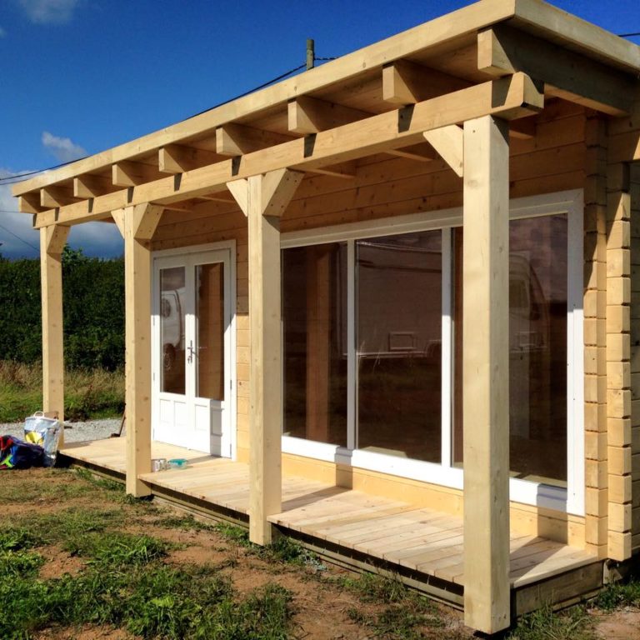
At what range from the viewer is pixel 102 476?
300 inches

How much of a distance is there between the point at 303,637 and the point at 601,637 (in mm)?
1431

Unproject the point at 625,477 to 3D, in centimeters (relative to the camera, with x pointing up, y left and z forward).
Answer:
(-88, -170, 429)

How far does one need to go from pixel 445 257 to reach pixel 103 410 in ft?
29.9

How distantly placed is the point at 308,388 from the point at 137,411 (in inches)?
58.2

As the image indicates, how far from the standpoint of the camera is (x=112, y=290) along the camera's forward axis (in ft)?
49.6

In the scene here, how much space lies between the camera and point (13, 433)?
10922mm

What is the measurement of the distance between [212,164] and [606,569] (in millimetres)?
3849

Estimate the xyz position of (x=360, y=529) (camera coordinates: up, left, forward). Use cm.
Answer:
(-130, -25, 480)

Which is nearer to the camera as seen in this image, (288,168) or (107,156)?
(288,168)

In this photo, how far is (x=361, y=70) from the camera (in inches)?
162

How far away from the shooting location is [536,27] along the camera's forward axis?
355 centimetres

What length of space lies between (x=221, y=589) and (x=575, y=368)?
93.4 inches

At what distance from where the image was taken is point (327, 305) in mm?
6410

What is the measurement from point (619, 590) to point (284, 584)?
1.87 meters

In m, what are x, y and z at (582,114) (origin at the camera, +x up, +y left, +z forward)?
(1.17, -1.49, 4.38)

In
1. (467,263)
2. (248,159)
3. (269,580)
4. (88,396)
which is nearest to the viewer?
(467,263)

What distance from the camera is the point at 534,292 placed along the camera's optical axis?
4770 millimetres

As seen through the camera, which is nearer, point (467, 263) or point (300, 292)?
point (467, 263)

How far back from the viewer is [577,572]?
411cm

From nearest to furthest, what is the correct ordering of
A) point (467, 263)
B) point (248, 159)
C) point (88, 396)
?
1. point (467, 263)
2. point (248, 159)
3. point (88, 396)

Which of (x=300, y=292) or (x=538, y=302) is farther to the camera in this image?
(x=300, y=292)

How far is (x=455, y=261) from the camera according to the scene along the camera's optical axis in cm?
525
